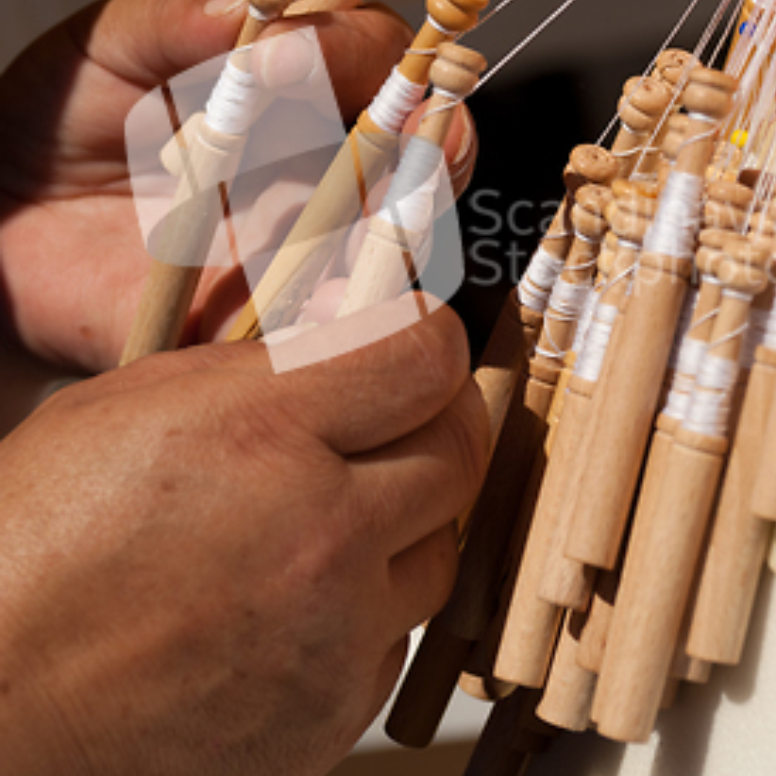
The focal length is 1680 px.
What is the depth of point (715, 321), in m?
0.309
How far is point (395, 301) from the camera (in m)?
0.334
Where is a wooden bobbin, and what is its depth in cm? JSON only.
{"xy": [675, 516], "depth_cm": 30.7}
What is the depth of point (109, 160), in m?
0.458
